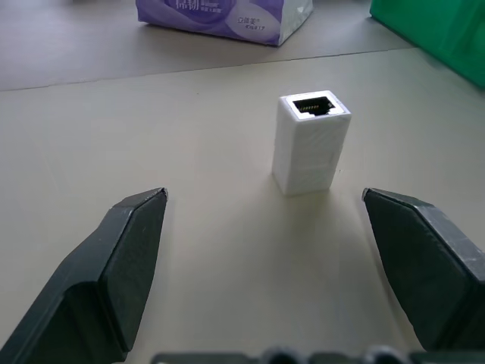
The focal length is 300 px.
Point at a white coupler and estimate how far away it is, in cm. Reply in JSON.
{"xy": [312, 141], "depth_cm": 10.2}
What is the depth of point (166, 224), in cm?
11.1
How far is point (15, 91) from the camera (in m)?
0.179
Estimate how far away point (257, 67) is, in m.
0.198
